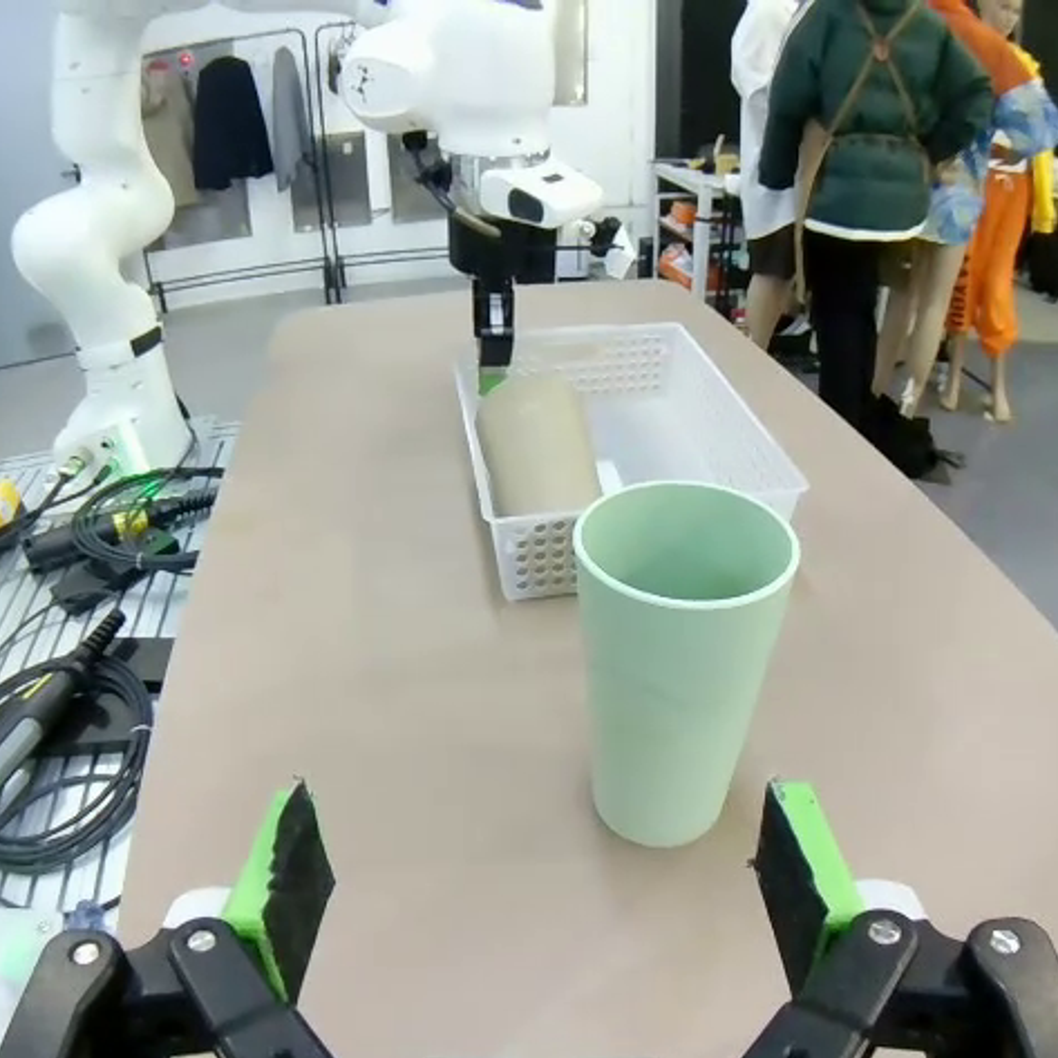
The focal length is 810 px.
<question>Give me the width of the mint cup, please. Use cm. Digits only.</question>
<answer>7.2</answer>
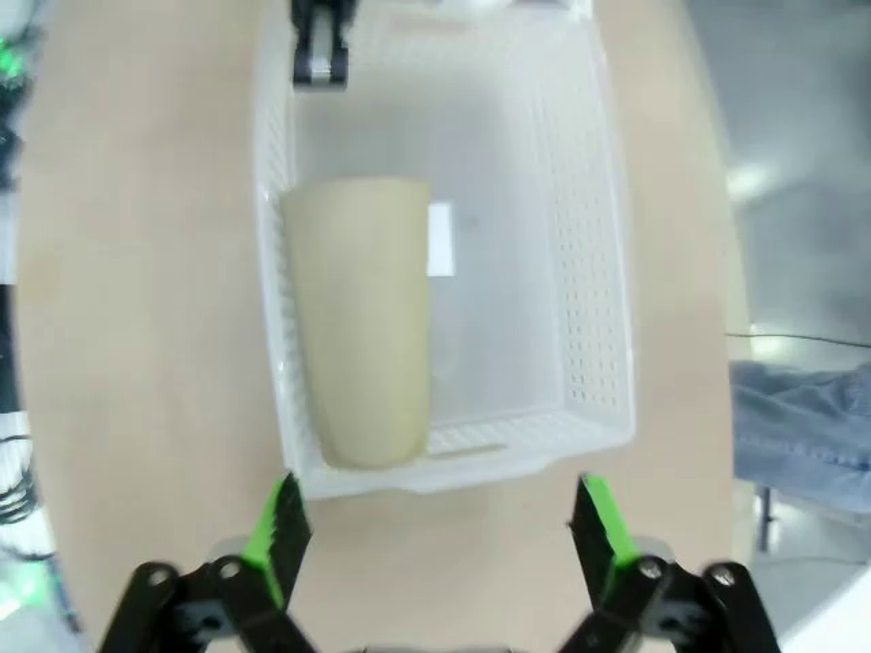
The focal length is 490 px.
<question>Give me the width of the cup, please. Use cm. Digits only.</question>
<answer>7.3</answer>
